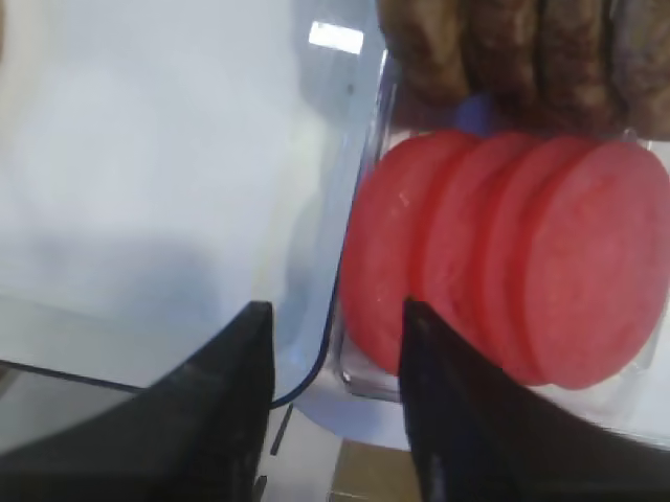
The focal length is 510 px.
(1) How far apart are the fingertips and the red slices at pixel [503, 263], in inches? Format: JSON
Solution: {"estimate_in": 2.4}
